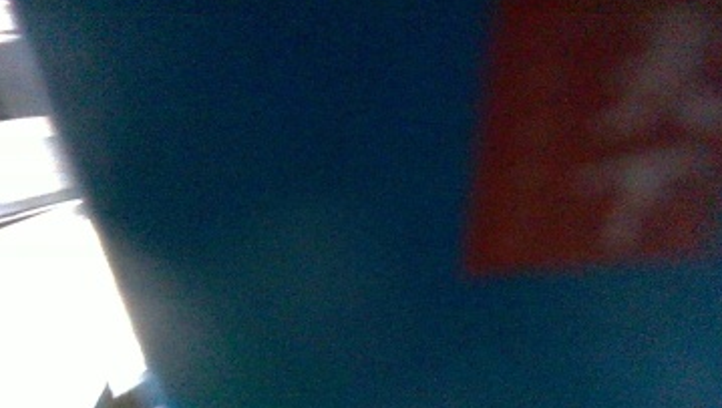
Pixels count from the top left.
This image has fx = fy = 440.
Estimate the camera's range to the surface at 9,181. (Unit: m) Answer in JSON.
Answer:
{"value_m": 0.999}
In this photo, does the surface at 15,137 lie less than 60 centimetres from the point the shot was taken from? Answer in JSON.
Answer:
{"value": false}
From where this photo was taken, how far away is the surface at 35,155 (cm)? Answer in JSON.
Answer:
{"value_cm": 111.1}
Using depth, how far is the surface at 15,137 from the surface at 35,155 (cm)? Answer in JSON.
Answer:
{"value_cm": 15.4}
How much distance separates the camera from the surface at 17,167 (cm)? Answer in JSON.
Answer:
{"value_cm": 105.4}
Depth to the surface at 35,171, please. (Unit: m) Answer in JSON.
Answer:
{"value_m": 1.042}
